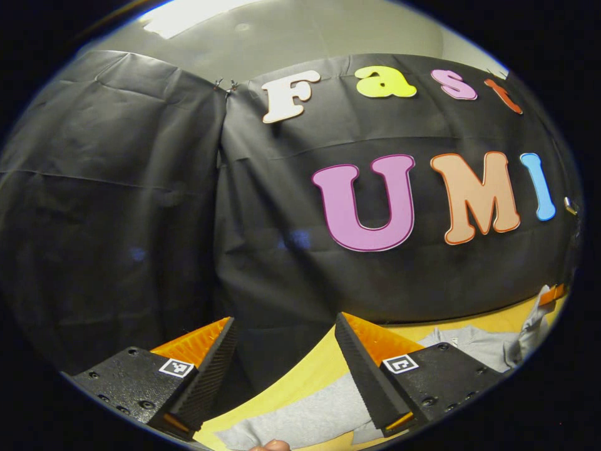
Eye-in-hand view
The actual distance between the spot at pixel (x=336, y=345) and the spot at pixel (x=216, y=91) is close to 136.4 centimetres.
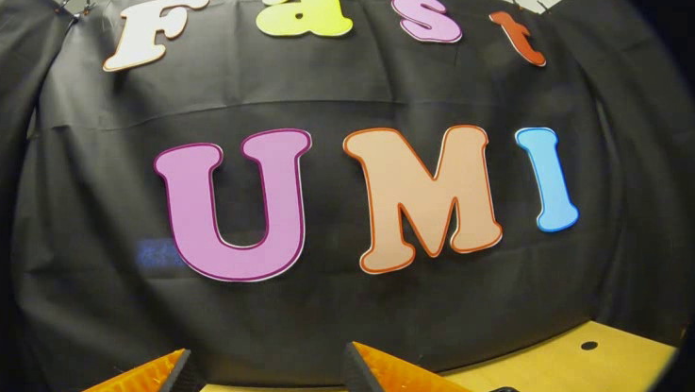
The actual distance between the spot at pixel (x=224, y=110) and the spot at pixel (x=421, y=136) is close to 42.2 centimetres.
